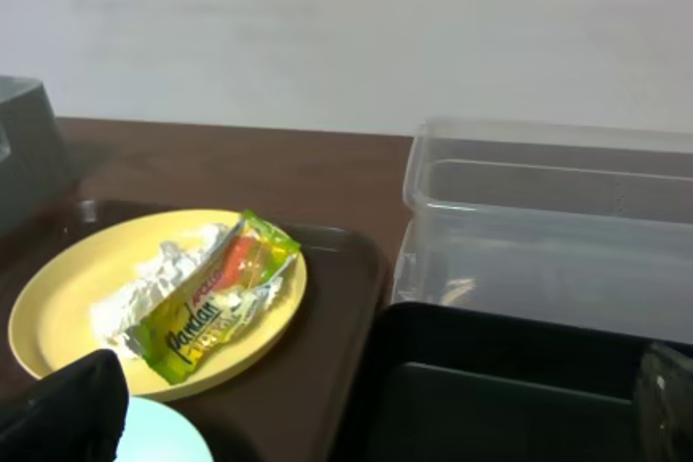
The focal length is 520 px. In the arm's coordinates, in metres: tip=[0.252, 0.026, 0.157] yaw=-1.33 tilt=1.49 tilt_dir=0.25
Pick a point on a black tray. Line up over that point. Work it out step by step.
Black tray: at (493, 411)
Spot straight below the gripper: below the image
Gap right in the image ≈ 0.064 m
Gap up in the image ≈ 0.128 m
Image right, in the arm's axes = (cos(yaw), sin(yaw)) = (cos(-1.33), sin(-1.33)) = (0.238, -0.971)
Image up, in the arm's axes = (-sin(yaw), cos(yaw)) = (0.971, 0.238)
Move = gap right × image right + gap up × image up = 0.064 × (0.238, -0.971) + 0.128 × (0.971, 0.238) = (0.140, -0.032) m
New position = tip + move = (0.252, 0.026) + (0.140, -0.032) = (0.392, -0.006) m
Length of the move = √(0.140² + (-0.032)²) = 0.144 m
Lined up before moving (within 0.02 m)? 0.144 ≥ 0.02, so no
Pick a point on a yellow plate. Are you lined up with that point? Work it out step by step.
Yellow plate: at (90, 270)
Spot straight below the gripper: below the image
Gap right in the image ≈ -0.209 m
Gap up in the image ≈ 0.237 m
Image right, in the arm's axes = (cos(yaw), sin(yaw)) = (cos(-1.33), sin(-1.33)) = (0.238, -0.971)
Image up, in the arm's axes = (-sin(yaw), cos(yaw)) = (0.971, 0.238)
Move = gap right × image right + gap up × image up = -0.209 × (0.238, -0.971) + 0.237 × (0.971, 0.238) = (0.180, 0.259) m
New position = tip + move = (0.252, 0.026) + (0.180, 0.259) = (0.432, 0.285) m
Length of the move = √(0.180² + 0.259²) = 0.315 m
Lined up (within 0.02 m)? 0.315 ≥ 0.02, so no
